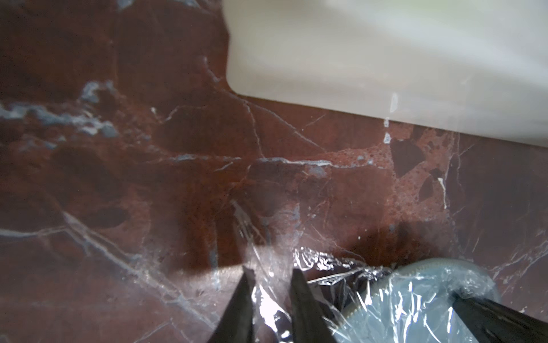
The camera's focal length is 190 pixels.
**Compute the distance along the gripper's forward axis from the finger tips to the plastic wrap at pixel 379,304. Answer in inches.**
0.4

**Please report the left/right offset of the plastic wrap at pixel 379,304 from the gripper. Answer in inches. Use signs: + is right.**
2.6

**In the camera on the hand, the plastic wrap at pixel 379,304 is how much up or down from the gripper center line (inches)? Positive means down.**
1.4

